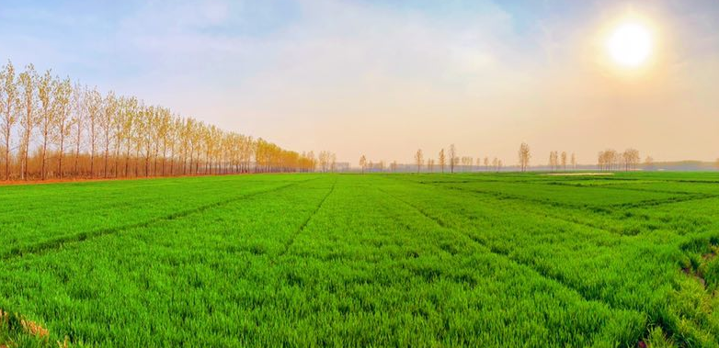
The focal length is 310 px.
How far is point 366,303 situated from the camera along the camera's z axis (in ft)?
15.7

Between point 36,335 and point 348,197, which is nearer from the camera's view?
point 36,335

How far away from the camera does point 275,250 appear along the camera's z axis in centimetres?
834

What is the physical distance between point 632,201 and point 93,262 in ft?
89.1

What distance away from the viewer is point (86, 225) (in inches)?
463

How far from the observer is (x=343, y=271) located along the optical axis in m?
6.42

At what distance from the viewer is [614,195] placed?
25016 millimetres

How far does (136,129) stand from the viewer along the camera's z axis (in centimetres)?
6900

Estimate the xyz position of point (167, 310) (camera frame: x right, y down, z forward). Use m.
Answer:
(-2.76, 1.97, 4.52)

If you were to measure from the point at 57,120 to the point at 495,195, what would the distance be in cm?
6581

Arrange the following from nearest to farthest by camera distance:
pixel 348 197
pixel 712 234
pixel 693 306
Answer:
pixel 693 306 < pixel 712 234 < pixel 348 197

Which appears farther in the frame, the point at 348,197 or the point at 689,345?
the point at 348,197

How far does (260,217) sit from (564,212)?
50.0 feet

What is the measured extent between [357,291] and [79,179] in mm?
66284

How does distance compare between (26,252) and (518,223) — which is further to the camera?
(518,223)

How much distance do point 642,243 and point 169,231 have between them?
48.2ft

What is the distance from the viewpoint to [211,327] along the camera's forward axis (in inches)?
160

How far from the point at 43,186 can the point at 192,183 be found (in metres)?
16.1

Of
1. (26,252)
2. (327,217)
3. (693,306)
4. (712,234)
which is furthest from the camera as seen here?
(327,217)

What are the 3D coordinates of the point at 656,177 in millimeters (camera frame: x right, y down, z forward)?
(59326, 736, 62844)

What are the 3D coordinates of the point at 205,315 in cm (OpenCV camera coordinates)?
(-213, 196, 434)

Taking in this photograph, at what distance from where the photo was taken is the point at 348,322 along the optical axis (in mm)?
4102

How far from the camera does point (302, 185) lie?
43.7m
